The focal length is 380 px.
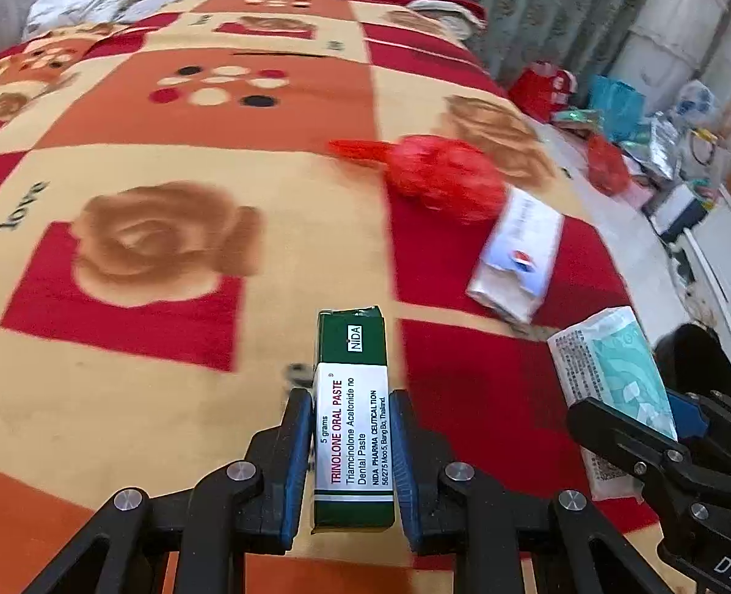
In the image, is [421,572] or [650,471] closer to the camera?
[650,471]

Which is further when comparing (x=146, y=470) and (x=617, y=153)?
(x=617, y=153)

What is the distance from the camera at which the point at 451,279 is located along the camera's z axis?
231 mm

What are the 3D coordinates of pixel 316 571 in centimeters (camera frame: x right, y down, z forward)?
(-1.9, 11.1, 12.2)

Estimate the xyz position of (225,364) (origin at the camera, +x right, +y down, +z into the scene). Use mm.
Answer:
(-66, 32, 168)

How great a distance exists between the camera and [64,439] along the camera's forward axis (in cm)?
12.5

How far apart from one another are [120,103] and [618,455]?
18.13 inches

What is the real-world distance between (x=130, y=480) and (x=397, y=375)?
13.8 centimetres

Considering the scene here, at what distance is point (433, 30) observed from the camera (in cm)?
66.3

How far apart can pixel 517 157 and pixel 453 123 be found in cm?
7.7

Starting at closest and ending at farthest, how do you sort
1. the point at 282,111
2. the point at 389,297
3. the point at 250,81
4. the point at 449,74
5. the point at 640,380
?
1. the point at 640,380
2. the point at 389,297
3. the point at 282,111
4. the point at 250,81
5. the point at 449,74

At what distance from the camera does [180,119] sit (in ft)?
0.92

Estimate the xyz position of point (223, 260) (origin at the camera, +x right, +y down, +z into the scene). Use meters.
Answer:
(-0.080, -0.021, 0.202)

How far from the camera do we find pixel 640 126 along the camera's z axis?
1.49 metres

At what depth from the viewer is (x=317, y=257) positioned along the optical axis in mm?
218

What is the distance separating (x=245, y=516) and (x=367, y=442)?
0.05 m

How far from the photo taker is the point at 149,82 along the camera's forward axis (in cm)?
32.0

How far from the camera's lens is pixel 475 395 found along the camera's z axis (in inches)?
7.42

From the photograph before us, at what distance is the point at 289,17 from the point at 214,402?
67.9cm

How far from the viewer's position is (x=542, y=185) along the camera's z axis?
0.34 meters

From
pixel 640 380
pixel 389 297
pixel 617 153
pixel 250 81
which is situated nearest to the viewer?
pixel 640 380

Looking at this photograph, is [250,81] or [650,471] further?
[250,81]

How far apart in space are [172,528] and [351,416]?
6.3 cm
